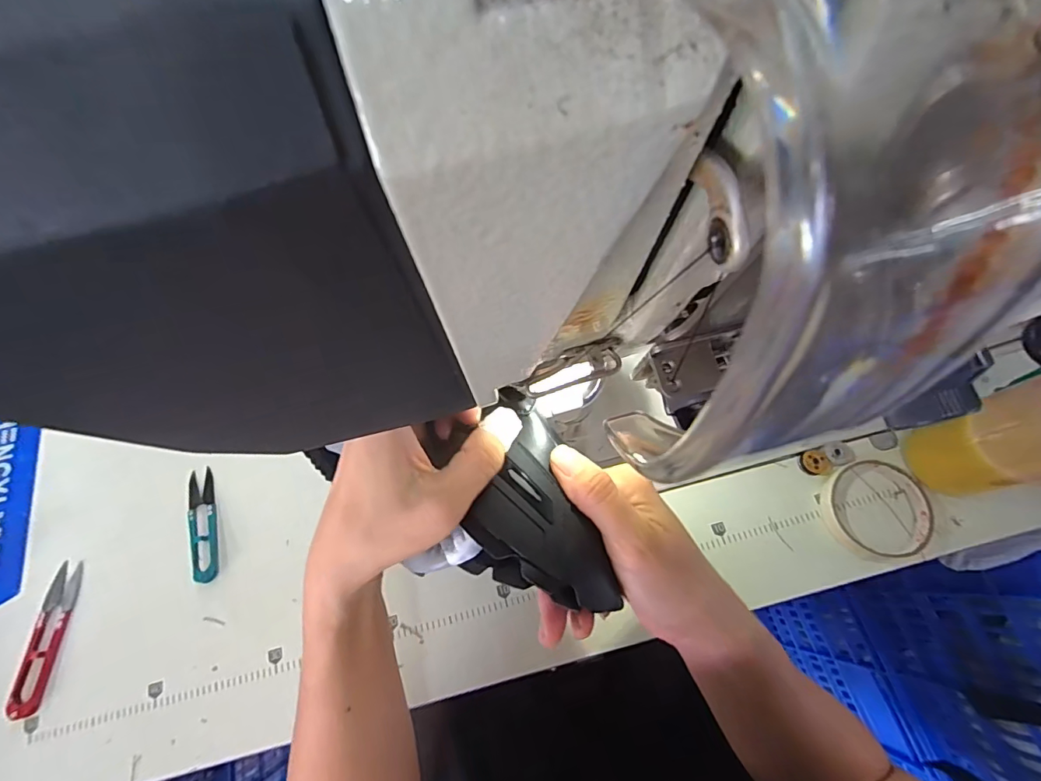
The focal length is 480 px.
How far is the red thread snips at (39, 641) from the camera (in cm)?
41.8
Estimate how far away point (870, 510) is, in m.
0.412
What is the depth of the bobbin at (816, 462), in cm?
44.4
